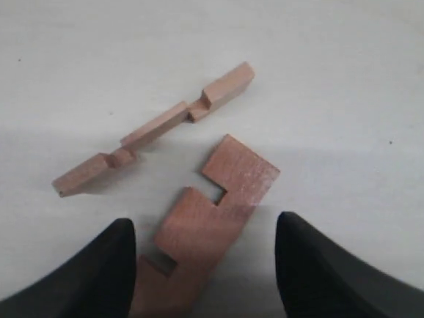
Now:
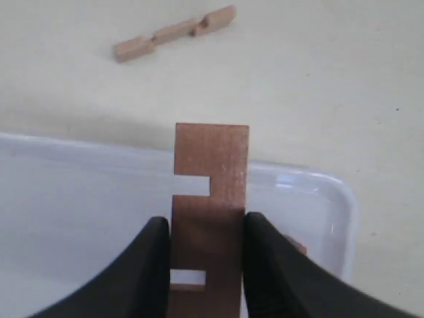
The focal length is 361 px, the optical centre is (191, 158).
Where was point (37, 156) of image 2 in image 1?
out of view
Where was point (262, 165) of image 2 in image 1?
hidden
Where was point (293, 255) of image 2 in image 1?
on the gripper
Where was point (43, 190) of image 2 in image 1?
out of view
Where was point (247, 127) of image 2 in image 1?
moved
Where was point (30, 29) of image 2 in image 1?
out of view
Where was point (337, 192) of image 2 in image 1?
out of view
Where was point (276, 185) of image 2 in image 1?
out of view
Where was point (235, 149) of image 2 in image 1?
moved
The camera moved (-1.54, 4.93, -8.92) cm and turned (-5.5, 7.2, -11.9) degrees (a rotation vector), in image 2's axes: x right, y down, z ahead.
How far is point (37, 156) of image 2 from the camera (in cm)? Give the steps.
Match in image 1: out of view, so can't triangulate
Depth ≈ 21.8 cm
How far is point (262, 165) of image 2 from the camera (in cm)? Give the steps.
Match in image 1: hidden, so can't triangulate
Depth ≈ 23.9 cm
